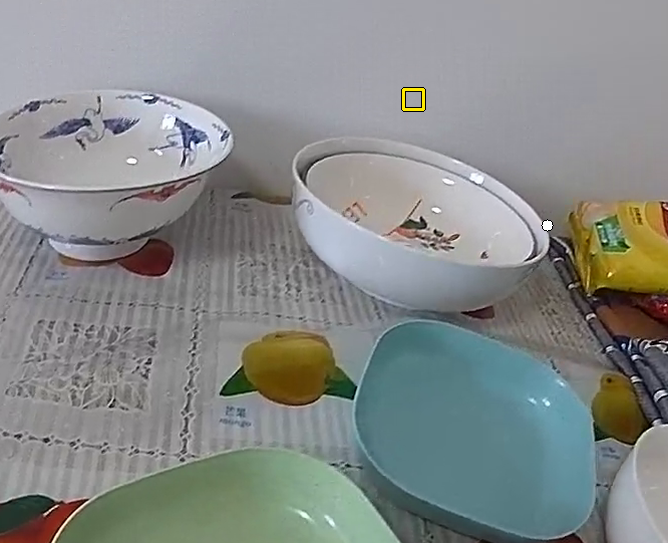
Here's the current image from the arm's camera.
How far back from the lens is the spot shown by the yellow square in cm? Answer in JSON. {"value_cm": 54}
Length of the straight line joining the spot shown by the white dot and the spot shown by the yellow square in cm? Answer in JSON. {"value_cm": 20}
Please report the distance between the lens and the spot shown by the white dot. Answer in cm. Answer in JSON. {"value_cm": 63}
